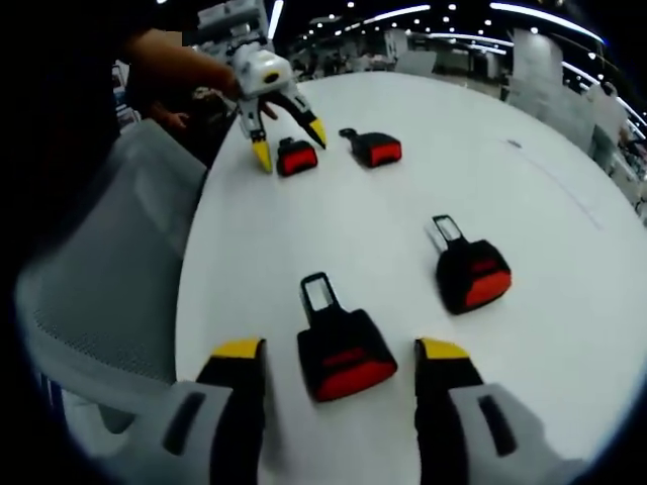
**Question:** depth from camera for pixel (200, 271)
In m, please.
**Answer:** 0.196 meters.

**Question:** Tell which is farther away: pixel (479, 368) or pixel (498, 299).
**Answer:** Pixel (498, 299).

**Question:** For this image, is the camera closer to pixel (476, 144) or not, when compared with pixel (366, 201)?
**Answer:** Nope.

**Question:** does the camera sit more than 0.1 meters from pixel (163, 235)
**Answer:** Yep.

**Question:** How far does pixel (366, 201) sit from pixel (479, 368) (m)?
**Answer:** 0.187 meters.

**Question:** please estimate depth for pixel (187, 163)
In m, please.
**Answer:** 0.330 meters.

